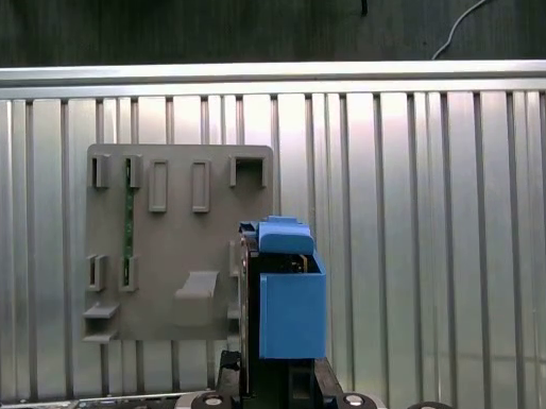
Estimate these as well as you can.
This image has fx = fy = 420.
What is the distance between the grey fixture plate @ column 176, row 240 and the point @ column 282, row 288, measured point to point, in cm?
35.9 centimeters
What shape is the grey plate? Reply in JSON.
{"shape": "roughly square with rounded corners"}
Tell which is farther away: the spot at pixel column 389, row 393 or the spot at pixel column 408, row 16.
the spot at pixel column 408, row 16
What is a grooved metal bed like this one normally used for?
It is normally used for mounting and clamping parts or equipment in place.
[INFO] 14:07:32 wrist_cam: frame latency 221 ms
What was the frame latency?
221 ms
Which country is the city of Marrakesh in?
Marrakesh is in Morocco.
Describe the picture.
A blue and black gripper reaches over a grooved silver metal surface, beside a grey plate with raised holders and a thin green strip.
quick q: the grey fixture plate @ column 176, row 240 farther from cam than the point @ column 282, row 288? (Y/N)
Y
